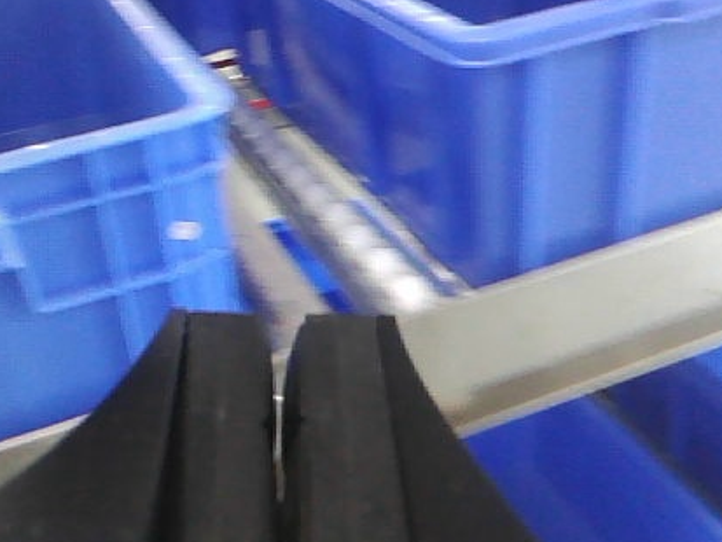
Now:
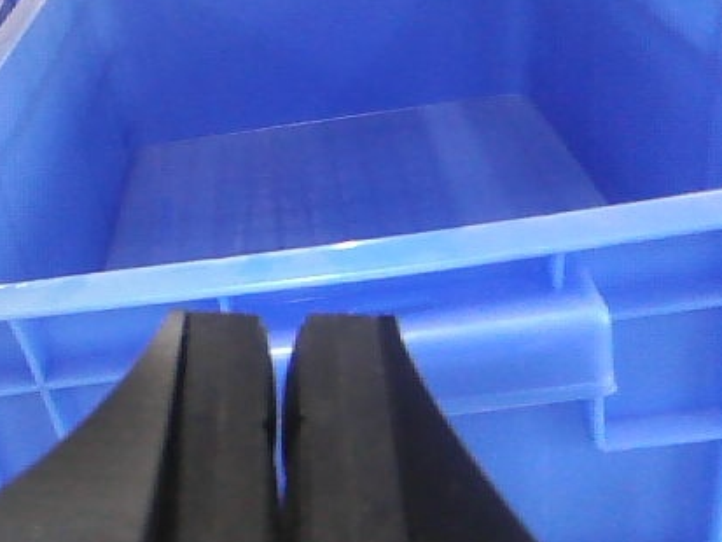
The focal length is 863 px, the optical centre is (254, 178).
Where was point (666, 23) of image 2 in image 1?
[125, 50]
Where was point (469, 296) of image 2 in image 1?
out of view
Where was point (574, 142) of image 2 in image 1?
hidden
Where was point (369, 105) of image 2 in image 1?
out of view
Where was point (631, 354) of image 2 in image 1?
[37, 247]
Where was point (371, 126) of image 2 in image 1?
out of view
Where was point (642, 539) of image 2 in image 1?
[86, 377]
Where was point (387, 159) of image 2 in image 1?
out of view
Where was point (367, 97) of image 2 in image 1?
out of view
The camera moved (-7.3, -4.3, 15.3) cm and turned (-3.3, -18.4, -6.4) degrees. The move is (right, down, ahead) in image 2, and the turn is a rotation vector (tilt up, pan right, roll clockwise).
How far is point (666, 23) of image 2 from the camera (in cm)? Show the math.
Same point in image 1: (125, 50)
Lens distortion: small
Without the rotation = (125, 50) rotated by (3.3, 18.4, 6.4) degrees = (423, -1)
Disparity in x = 423 - 666 = -243 px
Pixels from centre = 423 - 254 = 169 px
Depth = (focal length * move right - pixels from centre * move ahead) / disparity = (863 * (-7.3) - 169 * 15.3) / (-243) = (-6299.9 - 2585.7) / (-243) = -8885.6 / (-243) = 36.6 cm
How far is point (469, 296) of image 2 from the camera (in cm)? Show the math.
Same point in image 1: out of view, so can't triangulate
Depth ~ 21.8 cm
